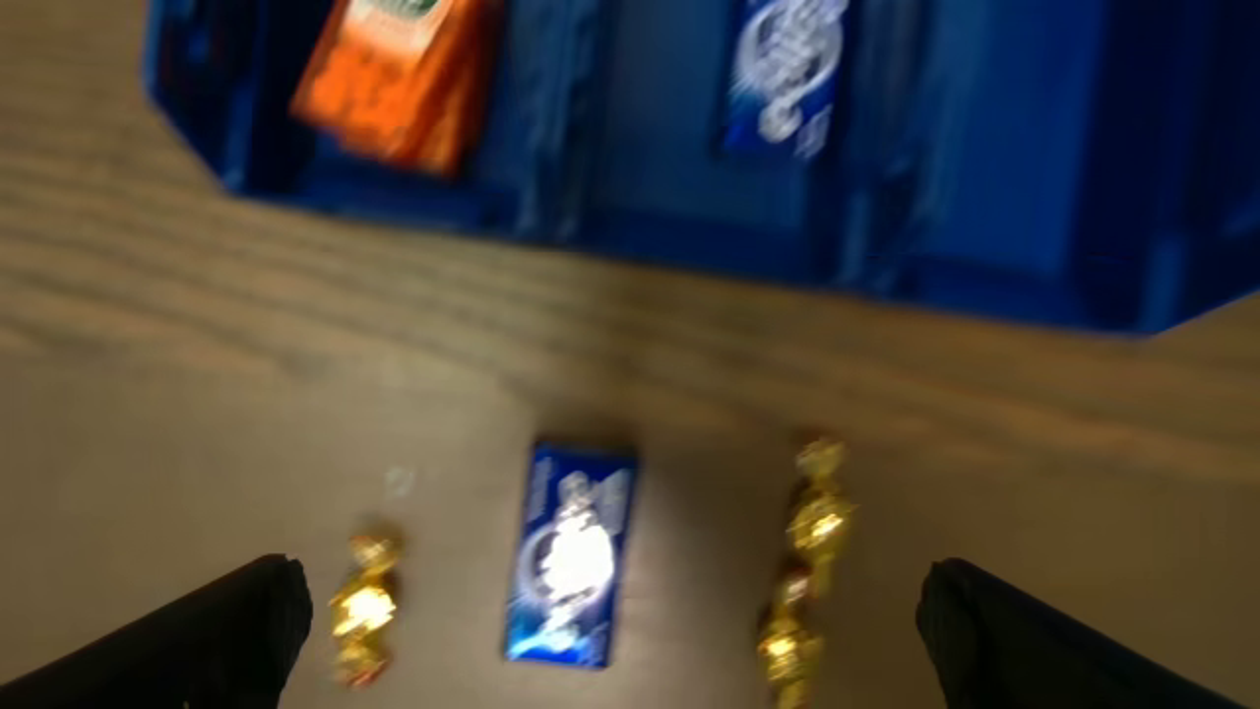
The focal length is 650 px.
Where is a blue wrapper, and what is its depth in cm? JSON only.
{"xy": [566, 574], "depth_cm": 22.0}
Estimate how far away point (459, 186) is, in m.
0.226
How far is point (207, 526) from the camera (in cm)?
23.7
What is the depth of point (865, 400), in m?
0.251
